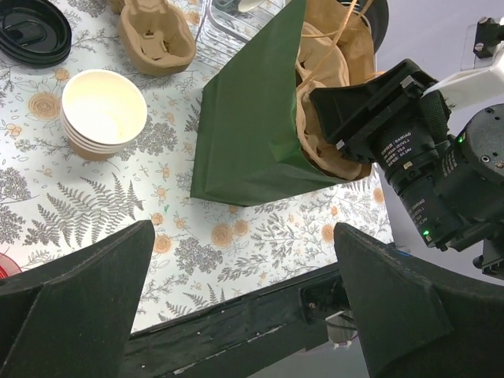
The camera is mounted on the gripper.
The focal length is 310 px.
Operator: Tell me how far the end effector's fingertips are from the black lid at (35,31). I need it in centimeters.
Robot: 44.8 centimeters
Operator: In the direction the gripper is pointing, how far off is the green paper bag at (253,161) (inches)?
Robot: 7.0 inches
